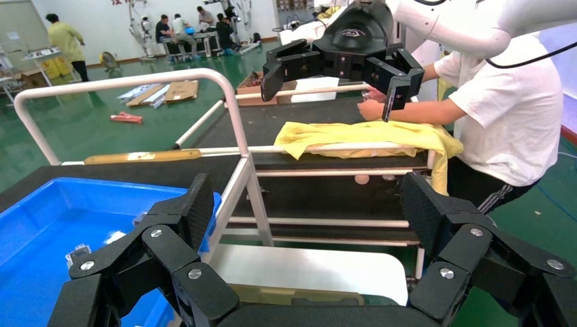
Q: Determine the additional camera distance of the spot at pixel (95, 99) over the spot at pixel (68, 197). Round it.
A: 397 centimeters
Q: How far is it from the spot at pixel (99, 52) over to the spot at pixel (506, 154)? Round it.
A: 760 centimeters
Q: Give me the direct distance from the spot at pixel (95, 99) to the spot at pixel (286, 291). Round it.
A: 510 centimeters
Q: What's the distance to the spot at pixel (41, 304) from the camera position? Round it.
A: 44 centimeters
Q: Which is nearer to us in this shot, the spot at pixel (99, 52) or the spot at pixel (286, 291)?
A: The spot at pixel (286, 291)
